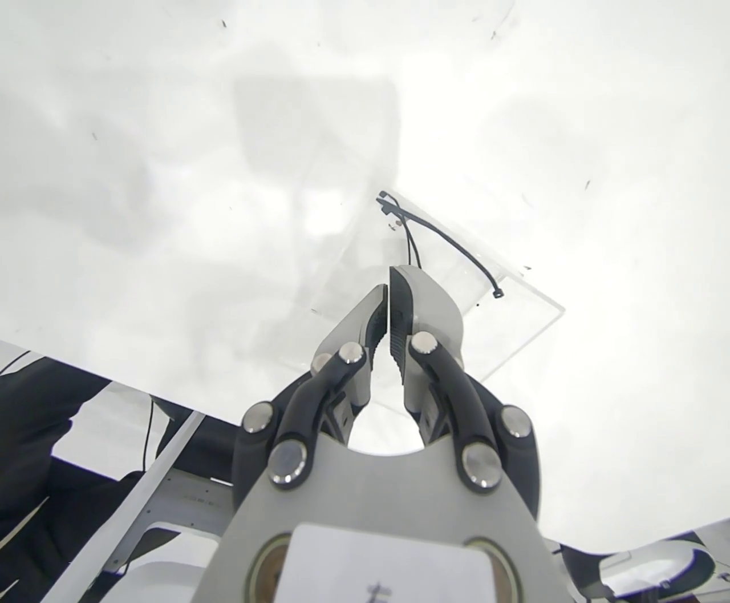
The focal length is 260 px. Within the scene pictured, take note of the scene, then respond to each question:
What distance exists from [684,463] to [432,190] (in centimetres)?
35.9

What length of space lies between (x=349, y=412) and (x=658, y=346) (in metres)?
0.21

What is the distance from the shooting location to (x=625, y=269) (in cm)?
14.5

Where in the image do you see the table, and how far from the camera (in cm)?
[142, 141], 11.3 cm

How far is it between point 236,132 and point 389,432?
0.23m

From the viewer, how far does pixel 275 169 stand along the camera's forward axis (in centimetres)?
11.9

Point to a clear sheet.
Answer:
(516, 328)

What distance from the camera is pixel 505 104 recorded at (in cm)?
10.8

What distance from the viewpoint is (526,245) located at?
0.452 ft

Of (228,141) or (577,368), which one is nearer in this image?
(228,141)

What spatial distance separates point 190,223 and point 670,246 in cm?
25.7

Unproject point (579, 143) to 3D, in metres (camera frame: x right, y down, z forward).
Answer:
(0.088, -0.063, 0.115)

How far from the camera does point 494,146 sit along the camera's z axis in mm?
116

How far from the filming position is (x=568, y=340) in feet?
0.55

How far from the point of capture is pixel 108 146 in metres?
0.11

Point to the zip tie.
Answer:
(450,243)

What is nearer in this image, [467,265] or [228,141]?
[228,141]

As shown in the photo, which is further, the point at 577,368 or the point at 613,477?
the point at 613,477

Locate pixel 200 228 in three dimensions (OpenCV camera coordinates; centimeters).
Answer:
(-9.7, -2.8, 13.2)

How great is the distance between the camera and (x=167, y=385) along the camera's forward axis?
7.27 inches
